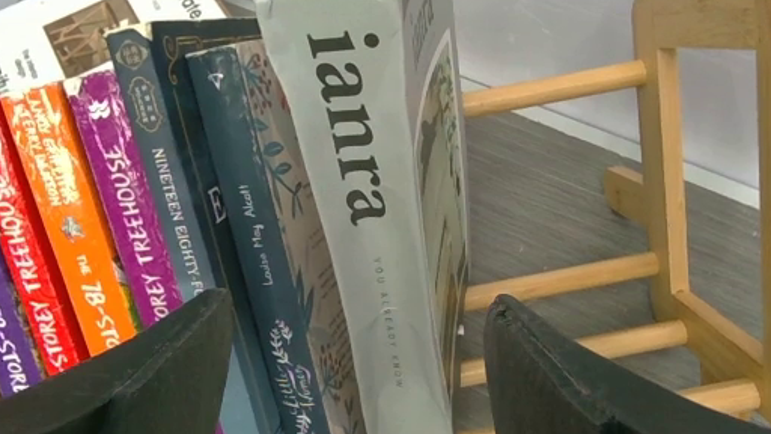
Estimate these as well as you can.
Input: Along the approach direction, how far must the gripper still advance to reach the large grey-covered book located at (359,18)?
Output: 80 millimeters.
